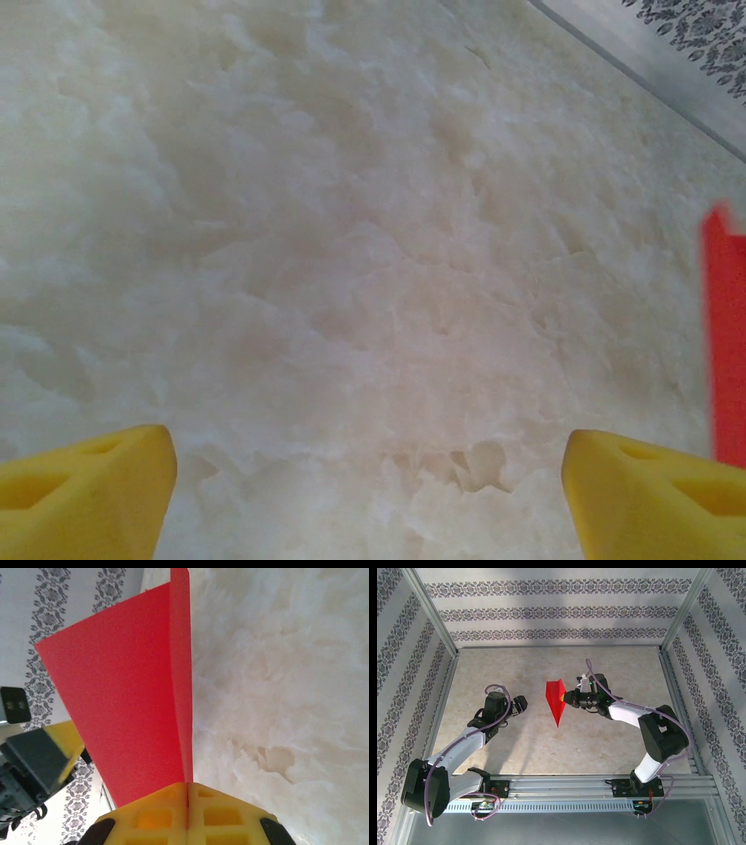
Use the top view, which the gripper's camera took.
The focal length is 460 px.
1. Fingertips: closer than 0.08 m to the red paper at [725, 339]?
Nope
